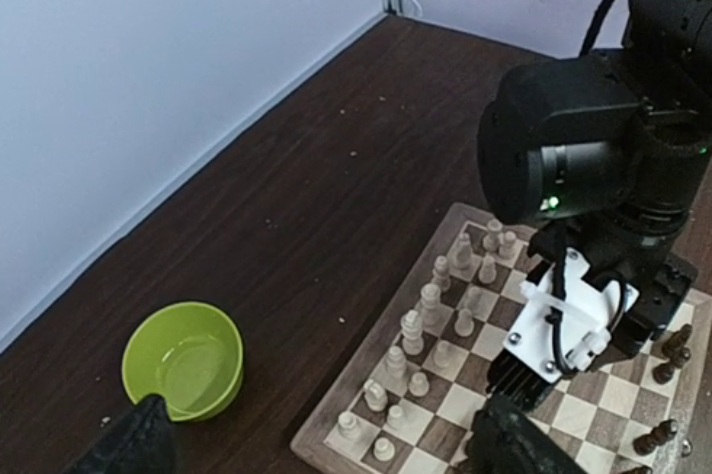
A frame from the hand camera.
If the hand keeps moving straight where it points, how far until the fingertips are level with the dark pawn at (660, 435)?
0.09 m
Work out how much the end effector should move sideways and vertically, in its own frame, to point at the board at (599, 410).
right by 0.22 m and down by 0.21 m
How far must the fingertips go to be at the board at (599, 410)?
0.34 m
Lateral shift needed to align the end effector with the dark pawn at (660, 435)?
right by 0.23 m
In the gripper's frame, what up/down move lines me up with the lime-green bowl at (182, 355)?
down by 0.25 m
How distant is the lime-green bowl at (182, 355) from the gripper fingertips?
0.38 m
